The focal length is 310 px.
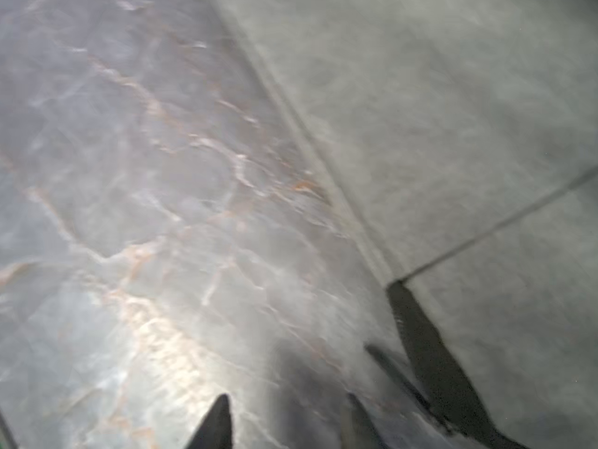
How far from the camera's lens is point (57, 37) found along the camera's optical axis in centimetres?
17.8

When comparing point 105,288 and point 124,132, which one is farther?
point 124,132

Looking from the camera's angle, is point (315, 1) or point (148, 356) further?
point (315, 1)

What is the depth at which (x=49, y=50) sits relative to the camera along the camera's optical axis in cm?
17.6

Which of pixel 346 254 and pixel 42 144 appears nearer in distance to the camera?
pixel 346 254

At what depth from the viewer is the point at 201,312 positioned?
132mm

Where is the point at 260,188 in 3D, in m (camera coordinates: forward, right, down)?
(0.147, -0.018, -0.016)

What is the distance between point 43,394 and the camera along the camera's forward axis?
124 mm

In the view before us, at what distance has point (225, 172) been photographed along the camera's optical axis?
150mm

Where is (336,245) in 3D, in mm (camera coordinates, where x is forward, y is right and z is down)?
(138, 16, 9)

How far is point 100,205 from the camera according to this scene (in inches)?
5.82

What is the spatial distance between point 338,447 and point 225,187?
113mm

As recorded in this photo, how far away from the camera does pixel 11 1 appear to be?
188mm

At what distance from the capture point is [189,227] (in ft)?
0.47

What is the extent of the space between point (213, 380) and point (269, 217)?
6.9 cm

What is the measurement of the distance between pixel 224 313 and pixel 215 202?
0.05 m

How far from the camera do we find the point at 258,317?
0.428ft

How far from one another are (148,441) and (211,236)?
82 mm

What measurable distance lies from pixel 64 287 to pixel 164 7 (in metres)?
0.15

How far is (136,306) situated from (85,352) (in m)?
0.03

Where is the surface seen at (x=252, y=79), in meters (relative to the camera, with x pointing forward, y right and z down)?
(0.164, -0.024, -0.069)
